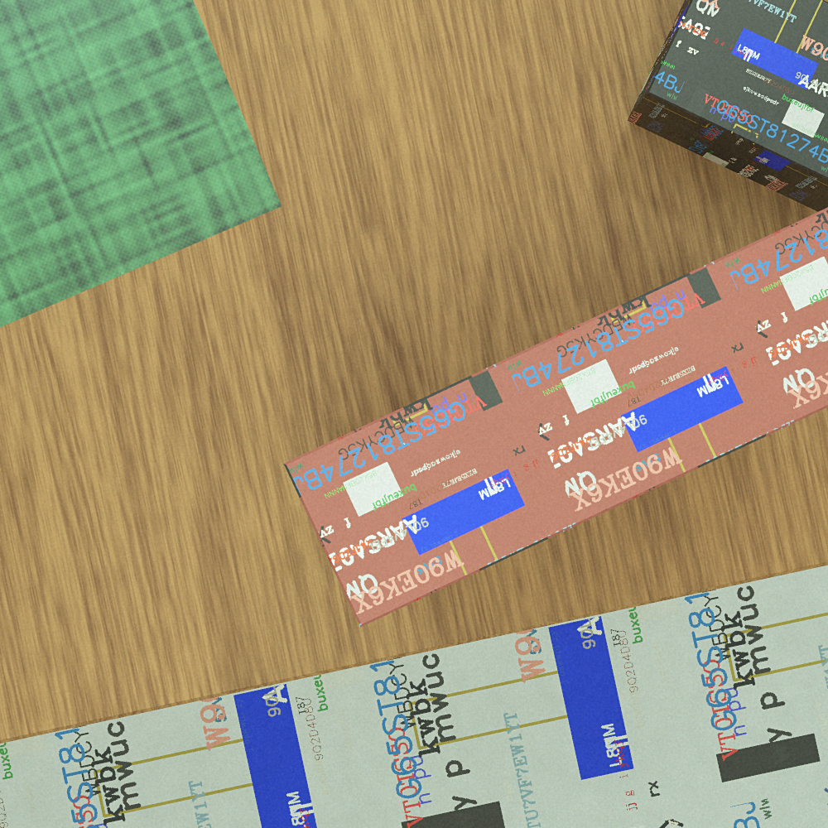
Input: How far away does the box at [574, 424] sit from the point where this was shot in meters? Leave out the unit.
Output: 0.505
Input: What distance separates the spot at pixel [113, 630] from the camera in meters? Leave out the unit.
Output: 0.765
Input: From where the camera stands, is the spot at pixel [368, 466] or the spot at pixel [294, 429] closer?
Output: spot at pixel [368, 466]
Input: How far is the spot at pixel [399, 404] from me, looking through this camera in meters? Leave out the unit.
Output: 0.766
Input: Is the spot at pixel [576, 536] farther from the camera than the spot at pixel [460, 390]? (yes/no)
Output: Yes.
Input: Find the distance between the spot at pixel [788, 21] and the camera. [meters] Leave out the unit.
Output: 0.702
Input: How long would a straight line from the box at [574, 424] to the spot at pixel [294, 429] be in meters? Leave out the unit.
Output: 0.282
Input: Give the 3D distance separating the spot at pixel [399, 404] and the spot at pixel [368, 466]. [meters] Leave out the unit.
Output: 0.262
